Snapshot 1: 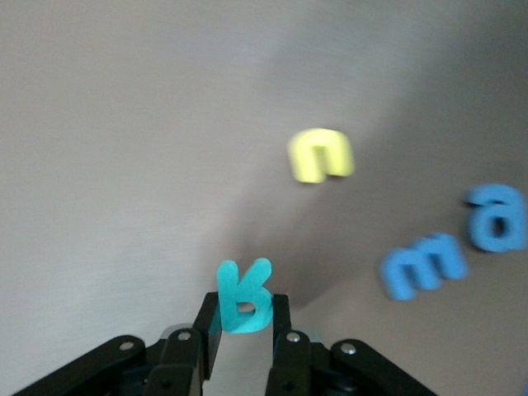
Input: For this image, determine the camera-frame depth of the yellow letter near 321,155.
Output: 16.2 centimeters
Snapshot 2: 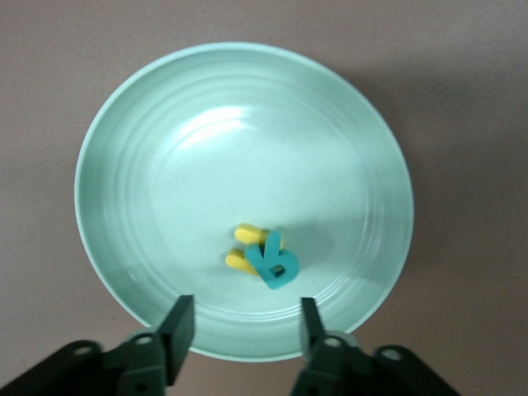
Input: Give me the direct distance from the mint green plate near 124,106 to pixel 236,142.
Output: 6.6 centimeters
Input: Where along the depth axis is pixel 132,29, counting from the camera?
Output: 18.3 centimeters
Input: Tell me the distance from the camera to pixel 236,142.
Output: 19.5 centimeters
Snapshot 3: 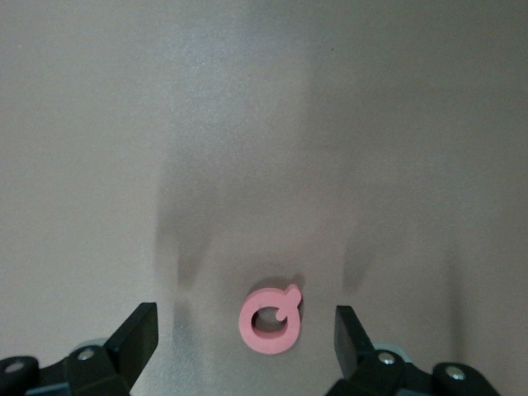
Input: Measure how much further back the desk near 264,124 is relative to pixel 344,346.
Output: 3.5 centimeters
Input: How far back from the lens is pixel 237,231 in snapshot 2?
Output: 20.7 centimeters
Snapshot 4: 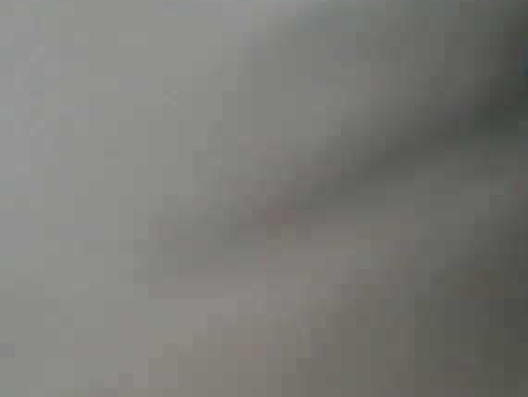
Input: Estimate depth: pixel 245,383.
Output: 35.9 centimeters
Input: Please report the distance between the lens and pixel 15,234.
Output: 33.0 centimeters
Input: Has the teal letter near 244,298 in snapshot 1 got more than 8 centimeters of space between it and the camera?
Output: yes
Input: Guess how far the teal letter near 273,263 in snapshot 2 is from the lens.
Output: 20.6 centimeters
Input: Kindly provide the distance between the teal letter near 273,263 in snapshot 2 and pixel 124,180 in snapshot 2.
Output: 10.9 centimeters
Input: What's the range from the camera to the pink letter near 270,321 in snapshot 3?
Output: 16.9 centimeters
